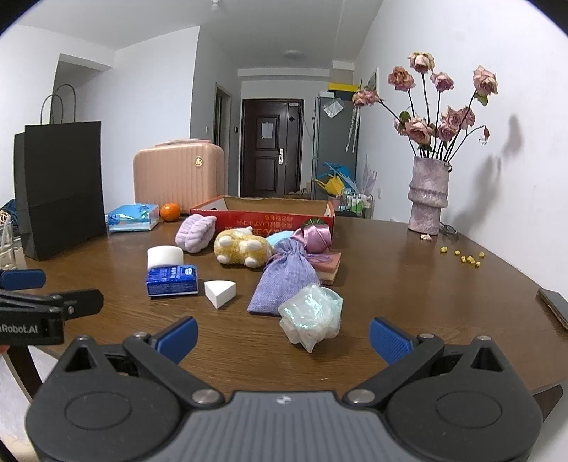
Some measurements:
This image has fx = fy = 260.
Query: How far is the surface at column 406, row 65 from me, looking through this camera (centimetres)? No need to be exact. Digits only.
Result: 124
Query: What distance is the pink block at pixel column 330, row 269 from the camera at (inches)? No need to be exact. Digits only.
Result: 16
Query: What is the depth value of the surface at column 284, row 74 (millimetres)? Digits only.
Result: 3931
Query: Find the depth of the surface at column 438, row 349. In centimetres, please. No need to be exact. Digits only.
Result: 7
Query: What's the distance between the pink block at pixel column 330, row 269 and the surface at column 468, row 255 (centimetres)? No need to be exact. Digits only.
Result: 46
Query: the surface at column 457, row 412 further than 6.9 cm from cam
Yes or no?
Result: no
